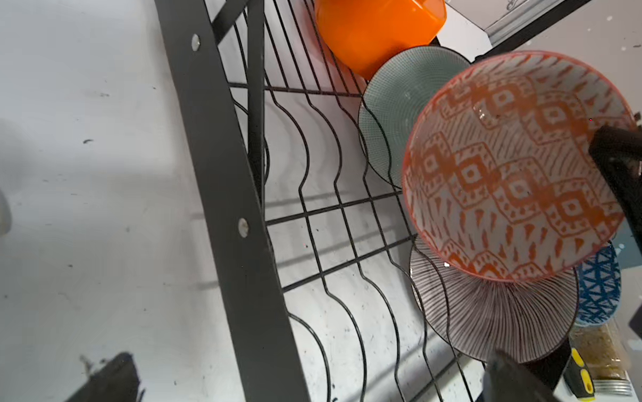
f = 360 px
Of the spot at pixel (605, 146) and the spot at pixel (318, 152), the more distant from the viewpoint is the spot at pixel (318, 152).
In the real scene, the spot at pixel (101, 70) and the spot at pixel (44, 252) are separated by 4.0 inches, point to point.
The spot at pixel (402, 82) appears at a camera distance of 12.2 inches.
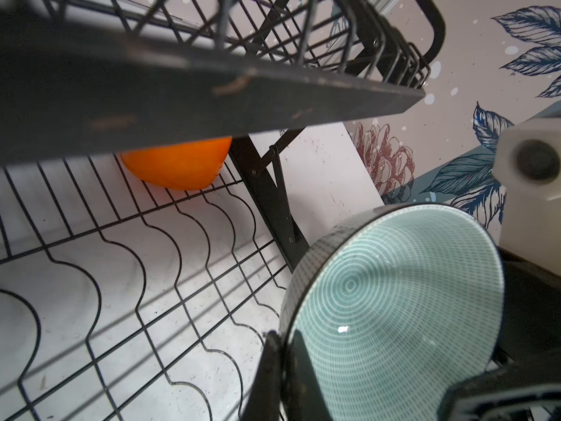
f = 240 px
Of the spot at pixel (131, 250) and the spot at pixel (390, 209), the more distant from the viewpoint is the spot at pixel (131, 250).
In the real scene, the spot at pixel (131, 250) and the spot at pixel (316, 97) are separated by 8.4 inches, point to point.
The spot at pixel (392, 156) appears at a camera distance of 26.7 inches.
